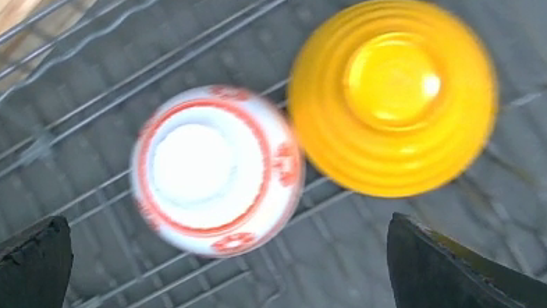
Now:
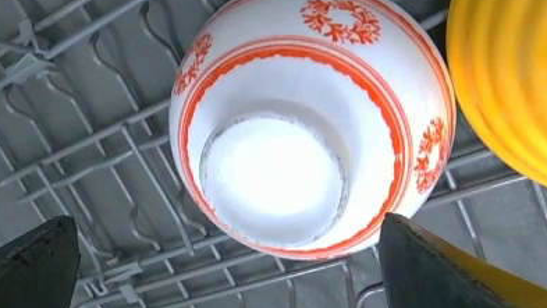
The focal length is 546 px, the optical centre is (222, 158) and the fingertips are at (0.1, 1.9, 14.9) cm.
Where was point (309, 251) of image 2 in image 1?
[220, 228]
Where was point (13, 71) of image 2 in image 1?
[24, 154]
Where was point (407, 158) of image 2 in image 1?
[269, 158]
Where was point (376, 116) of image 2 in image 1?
[250, 132]
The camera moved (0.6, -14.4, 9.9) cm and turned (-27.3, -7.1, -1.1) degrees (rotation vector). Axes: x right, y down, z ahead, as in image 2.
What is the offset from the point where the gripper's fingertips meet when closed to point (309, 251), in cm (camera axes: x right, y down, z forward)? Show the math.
In image 1: (220, 228)
Lens distortion: small
Corrected for the turn = (220, 228) rotated by (27.3, 7.1, 1.1) degrees = (292, -41)
Shift in y = -41 − 251 = -292 px
Pixels from centre = -41 − 158 = -199 px
Depth = (focal length × move down − pixels from centre × move ahead) / shift = (546 × (-14.4) − (-199) × 9.9) / (-292) = (-7862.4 − (-1970.1)) / (-292) = -5892.3 / (-292) = 20.2 cm
Right of the camera = (x − centre x) × depth / focal length = (309 − 222) × 20.2 / 546 = 3.2 cm
Down from the camera = (y − centre y) × depth / focal length = (251 − 158) × 20.2 / 546 = 3.4 cm
From the fingertips = (right, down, depth) − fingertips = (3.2, 3.4, 20.2) − (0.1, 1.9, 14.9) = (3.1, 1.5, 5.3) cm
Between the fingers? no
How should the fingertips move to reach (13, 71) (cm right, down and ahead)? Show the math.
In image 1: (24, 154)
Lens distortion: small
Corrected for the turn = (24, 154) rotated by (27.3, 7.1, 1.1) degrees = (82, -127)
Shift in y = -127 − 71 = -198 px
Pixels from centre = -127 − 158 = -285 px
Depth = (focal length × move down − pixels from centre × move ahead) / shift = (546 × (-14.4) − (-285) × 9.9) / (-198) = (-7862.4 − (-2821.5)) / (-198) = -5040.9 / (-198) = 25.5 cm
Right of the camera = (x − centre x) × depth / focal length = (13 − 222) × 25.5 / 546 = -9.8 cm
Down from the camera = (y − centre y) × depth / focal length = (71 − 158) × 25.5 / 546 = -4.1 cm
From the fingertips = (right, down, depth) − fingertips = (-9.8, -4.1, 25.5) − (0.1, 1.9, 14.9) = (-9.9, -6.0, 10.6) cm
Between the fingers? no
